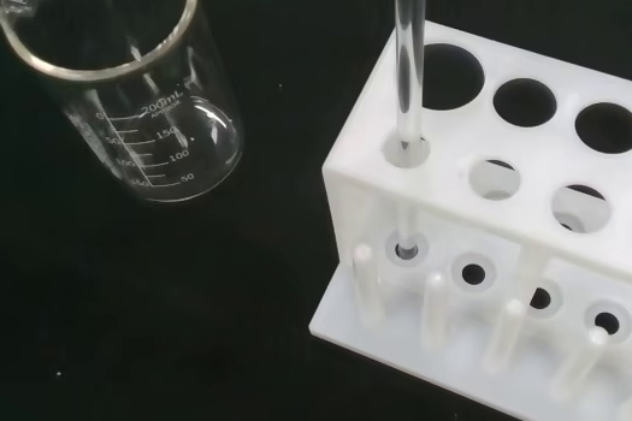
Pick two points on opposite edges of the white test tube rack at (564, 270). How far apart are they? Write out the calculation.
Actual span ≈ 13.2 cm
Edge pixels: (520, 419), (622, 80)
Span in pixels = √((622 - 520)² + (419 - 80)²) = 354 px
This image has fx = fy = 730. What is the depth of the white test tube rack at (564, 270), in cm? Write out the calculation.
Depth = focal length · actual span / span in pixels = 730 · 13.2 / 354 = 27.2 cm
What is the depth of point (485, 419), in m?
0.29
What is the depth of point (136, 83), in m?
0.26
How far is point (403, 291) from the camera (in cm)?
30.7
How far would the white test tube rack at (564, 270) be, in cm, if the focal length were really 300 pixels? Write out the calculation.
Depth = focal length · actual span / span in pixels = 300 · 13.2 / 354 = 11.2 cm
